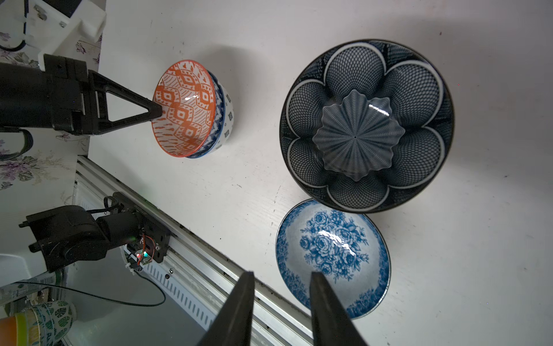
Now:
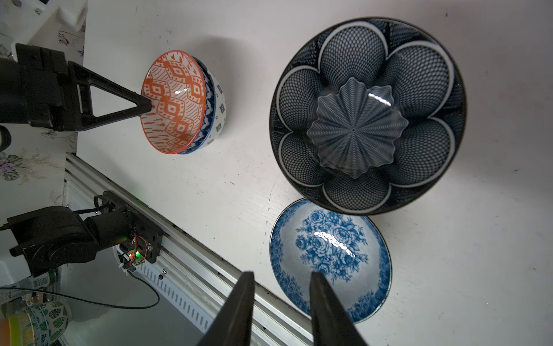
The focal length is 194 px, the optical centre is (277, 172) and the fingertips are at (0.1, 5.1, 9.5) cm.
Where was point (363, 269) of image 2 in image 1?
[364, 268]
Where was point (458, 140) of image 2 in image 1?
[447, 147]
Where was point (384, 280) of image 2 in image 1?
[383, 277]
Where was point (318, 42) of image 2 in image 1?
[324, 59]
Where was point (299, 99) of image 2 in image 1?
[306, 109]
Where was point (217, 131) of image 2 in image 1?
[225, 137]
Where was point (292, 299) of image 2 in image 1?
[296, 296]
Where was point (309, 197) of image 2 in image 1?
[314, 196]
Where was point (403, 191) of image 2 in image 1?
[400, 191]
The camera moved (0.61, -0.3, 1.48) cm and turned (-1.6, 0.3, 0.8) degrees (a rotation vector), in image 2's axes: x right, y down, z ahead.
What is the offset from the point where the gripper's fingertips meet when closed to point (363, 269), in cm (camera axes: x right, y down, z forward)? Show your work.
Match in image 1: (364, 268)
Lens distortion: small
Corrected for the turn = (364, 268) rotated by (1.6, -0.3, -0.8) degrees = (363, 260)
Shift in y = 260 - 269 = -9 px, too small to triangulate
Estimated depth ≈ 20.5 cm
Right of the camera ≈ 9.1 cm
Down from the camera ≈ 9.6 cm
Offset = (right, down, depth) - fingertips = (9.1, 9.6, 20.5) - (0.1, 5.1, 9.5) = (9.0, 4.5, 11.0) cm
Between the fingers? no
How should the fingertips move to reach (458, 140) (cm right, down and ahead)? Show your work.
Match in image 1: (447, 147)
Lens distortion: small
Corrected for the turn = (447, 147) rotated by (1.6, -0.3, -0.8) degrees = (446, 139)
Shift in x = 446 - 458 = -12 px
Pixels from centre = 446 - 277 = 169 px
Depth = (focal length × move right - pixels from centre × move ahead) / shift = (194 × 0.61 - 169 × 1.48) / (-12) = (118.34 - 250.12) / (-12) = -131.78 / (-12) = 11.0 cm
Right of the camera = (x - centre x) × depth / focal length = (458 - 277) × 11.0 / 194 = 10.3 cm
Down from the camera = (y - centre y) × depth / focal length = (140 - 172) × 11.0 / 194 = -1.8 cm
Offset = (right, down, depth) - fingertips = (10.3, -1.8, 11.0) - (0.1, 5.1, 9.5) = (10.2, -6.9, 1.5) cm
Between the fingers? no
